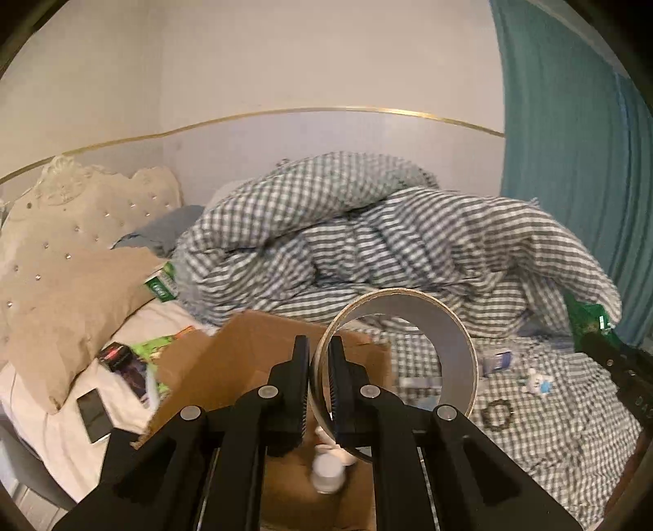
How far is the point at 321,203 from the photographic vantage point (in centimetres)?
46.2

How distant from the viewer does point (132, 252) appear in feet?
2.381

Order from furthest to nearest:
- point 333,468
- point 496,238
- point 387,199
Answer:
1. point 387,199
2. point 496,238
3. point 333,468

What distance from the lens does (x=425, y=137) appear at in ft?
3.514

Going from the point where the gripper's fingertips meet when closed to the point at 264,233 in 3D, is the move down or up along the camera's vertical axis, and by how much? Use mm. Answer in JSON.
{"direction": "up", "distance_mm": 120}

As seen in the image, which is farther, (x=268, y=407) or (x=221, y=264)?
(x=221, y=264)

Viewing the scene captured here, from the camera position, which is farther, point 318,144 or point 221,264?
point 318,144

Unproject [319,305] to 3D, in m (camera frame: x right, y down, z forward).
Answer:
(0.004, 0.056, 0.555)

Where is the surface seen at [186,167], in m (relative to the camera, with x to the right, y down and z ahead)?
(-0.832, -0.714, 1.334)

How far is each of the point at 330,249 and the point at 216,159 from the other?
3.821ft

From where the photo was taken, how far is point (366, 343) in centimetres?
36.1

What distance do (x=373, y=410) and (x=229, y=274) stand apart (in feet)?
1.381

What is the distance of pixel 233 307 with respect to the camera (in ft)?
1.635

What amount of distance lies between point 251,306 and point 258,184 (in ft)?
0.853

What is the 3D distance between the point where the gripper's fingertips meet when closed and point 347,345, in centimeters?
25.8

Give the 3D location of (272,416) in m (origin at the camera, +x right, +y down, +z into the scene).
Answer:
(-0.015, 0.044, 0.072)

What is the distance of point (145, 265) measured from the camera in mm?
687

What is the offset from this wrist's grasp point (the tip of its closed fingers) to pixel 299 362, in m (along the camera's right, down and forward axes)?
(-0.007, -0.001, -0.031)

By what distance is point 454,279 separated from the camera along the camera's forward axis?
1.605ft

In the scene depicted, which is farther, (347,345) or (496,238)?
(496,238)

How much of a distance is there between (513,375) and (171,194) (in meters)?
1.789

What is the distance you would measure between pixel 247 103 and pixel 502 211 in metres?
1.340

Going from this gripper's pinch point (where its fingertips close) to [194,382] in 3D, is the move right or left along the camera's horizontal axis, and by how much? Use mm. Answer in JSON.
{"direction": "left", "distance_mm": 164}

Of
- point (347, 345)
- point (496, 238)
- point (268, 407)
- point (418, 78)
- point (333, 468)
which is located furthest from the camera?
point (418, 78)

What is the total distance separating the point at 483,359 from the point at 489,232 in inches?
10.30

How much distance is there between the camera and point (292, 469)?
29.6 centimetres

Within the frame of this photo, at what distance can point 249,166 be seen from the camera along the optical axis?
4.243ft
